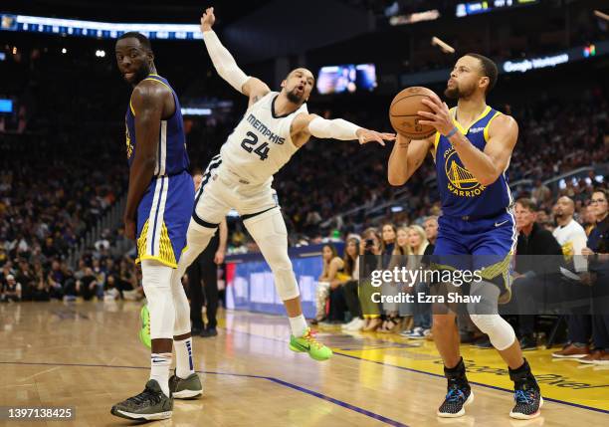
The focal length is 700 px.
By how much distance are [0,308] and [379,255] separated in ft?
33.9

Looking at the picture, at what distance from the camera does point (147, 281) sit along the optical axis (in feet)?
14.0

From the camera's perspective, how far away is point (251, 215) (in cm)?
532

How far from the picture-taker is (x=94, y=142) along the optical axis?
34.2m

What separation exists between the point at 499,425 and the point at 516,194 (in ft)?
48.5

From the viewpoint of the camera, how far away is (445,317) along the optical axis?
420cm

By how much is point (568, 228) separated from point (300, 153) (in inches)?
1035

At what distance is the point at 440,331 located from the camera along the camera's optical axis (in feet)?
13.8

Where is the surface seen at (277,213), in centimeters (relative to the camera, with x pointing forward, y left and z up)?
(536, 21, 0)

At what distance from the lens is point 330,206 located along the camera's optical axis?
2728cm

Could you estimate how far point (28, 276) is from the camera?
20.0m

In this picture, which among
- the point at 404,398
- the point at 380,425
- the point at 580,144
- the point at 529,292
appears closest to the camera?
the point at 380,425

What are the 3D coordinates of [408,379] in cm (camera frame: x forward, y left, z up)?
(555, -82, -131)

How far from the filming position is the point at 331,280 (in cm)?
1144

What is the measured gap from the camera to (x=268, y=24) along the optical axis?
32.6 meters

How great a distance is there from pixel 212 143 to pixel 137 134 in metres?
31.3

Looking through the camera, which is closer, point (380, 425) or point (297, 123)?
point (380, 425)

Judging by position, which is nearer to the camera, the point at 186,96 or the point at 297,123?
the point at 297,123

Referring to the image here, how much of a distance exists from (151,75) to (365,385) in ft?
8.87

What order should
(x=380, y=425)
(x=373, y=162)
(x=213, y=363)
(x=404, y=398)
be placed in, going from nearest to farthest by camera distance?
(x=380, y=425)
(x=404, y=398)
(x=213, y=363)
(x=373, y=162)

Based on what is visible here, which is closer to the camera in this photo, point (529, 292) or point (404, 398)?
point (404, 398)

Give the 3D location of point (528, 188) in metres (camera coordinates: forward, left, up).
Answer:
(19.53, -6.24, 0.69)

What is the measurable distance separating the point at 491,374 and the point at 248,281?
9.90m
